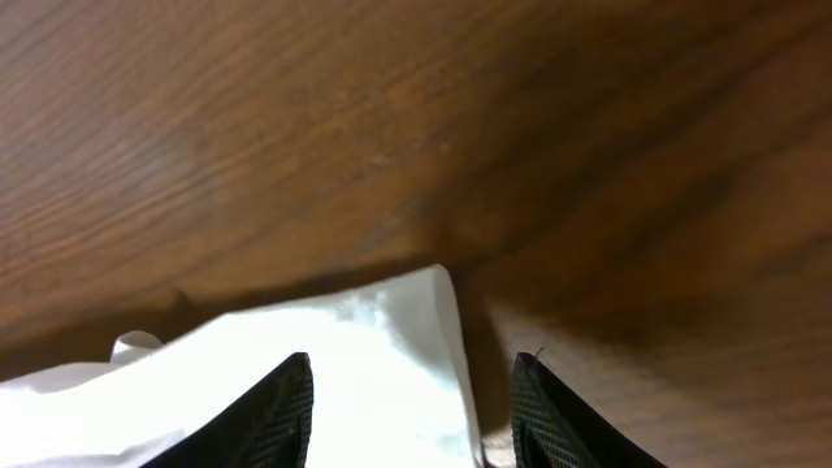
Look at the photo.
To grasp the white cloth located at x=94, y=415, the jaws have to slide left.
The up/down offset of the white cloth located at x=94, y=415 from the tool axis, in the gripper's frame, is 0.083 meters down.
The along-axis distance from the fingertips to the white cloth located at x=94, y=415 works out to 0.064 meters.
